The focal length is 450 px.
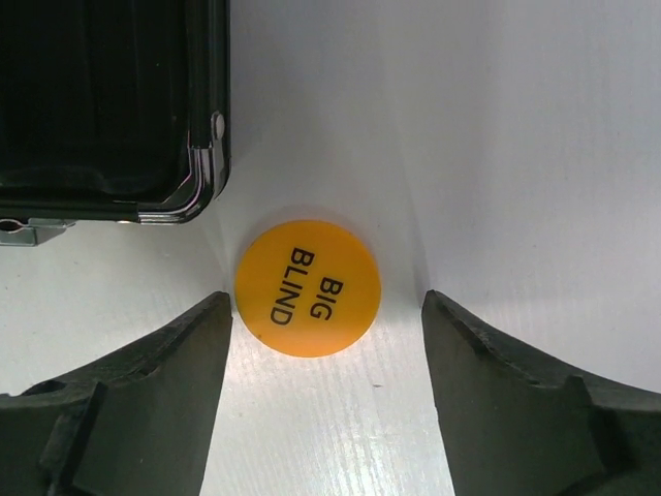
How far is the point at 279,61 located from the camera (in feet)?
0.425

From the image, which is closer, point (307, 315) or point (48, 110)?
point (48, 110)

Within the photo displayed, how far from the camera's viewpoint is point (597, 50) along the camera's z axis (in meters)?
0.130

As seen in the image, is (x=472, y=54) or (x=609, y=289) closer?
(x=472, y=54)

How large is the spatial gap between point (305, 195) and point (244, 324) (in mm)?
51

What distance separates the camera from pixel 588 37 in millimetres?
129

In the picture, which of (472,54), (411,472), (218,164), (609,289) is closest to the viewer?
(218,164)

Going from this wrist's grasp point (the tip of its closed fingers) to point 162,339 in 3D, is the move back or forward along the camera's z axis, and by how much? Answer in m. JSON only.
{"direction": "back", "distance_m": 0.051}

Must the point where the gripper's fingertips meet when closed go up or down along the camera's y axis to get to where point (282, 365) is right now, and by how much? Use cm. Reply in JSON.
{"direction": "down", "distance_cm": 2.5}

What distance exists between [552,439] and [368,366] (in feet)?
0.335

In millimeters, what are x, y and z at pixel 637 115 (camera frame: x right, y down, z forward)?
(95, -41, 136)

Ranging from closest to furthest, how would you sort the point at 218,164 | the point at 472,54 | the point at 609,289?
the point at 218,164, the point at 472,54, the point at 609,289

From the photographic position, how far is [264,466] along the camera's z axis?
0.176 metres

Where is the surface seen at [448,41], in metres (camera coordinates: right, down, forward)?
(0.034, -0.060, 0.129)

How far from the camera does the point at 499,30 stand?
0.128 meters

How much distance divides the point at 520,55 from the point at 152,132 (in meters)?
0.109

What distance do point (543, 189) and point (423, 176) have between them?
0.129 feet

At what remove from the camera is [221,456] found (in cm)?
17.4

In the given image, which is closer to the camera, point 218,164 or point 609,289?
point 218,164

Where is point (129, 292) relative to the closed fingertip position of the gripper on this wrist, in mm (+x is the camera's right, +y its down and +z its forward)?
(-68, -2, 2)

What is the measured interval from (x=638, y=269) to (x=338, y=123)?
0.376ft

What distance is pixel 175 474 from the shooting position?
9.3 centimetres

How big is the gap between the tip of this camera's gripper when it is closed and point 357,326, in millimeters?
14

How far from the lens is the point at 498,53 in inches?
5.11

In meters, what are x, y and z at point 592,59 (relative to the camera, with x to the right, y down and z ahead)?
(0.078, -0.056, 0.131)

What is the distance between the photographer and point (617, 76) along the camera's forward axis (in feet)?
0.434

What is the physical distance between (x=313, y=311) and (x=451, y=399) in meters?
0.054
